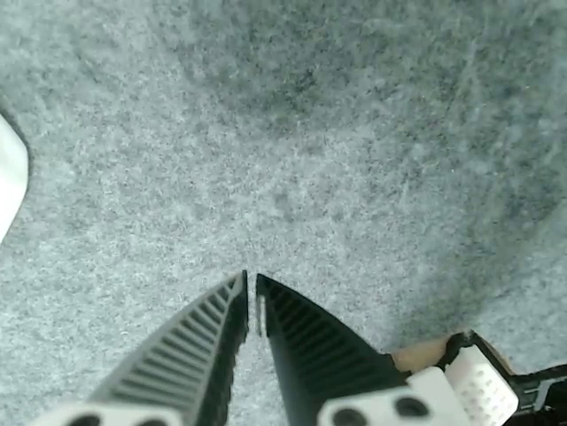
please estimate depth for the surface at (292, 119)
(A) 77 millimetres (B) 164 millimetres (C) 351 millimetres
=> B
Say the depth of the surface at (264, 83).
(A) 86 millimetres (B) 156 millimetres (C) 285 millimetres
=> B
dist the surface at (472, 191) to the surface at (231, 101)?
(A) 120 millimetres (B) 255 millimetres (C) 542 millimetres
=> A
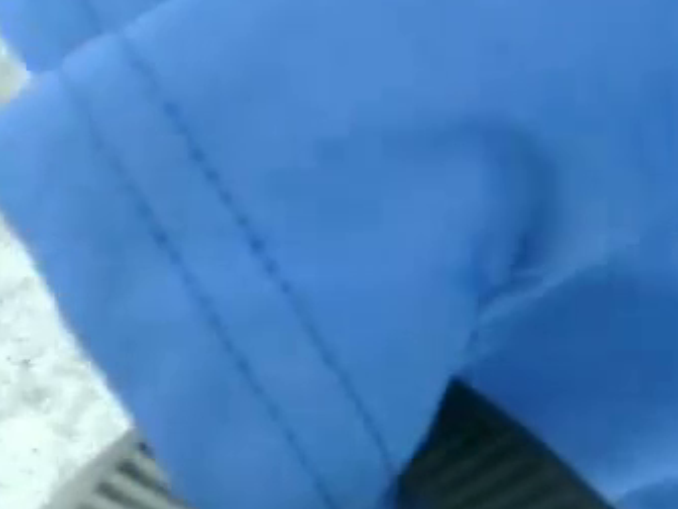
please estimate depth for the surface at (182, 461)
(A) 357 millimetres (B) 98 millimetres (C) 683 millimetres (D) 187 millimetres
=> B
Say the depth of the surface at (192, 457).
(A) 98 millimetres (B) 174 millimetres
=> A
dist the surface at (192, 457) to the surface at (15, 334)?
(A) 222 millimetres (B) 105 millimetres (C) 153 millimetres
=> B
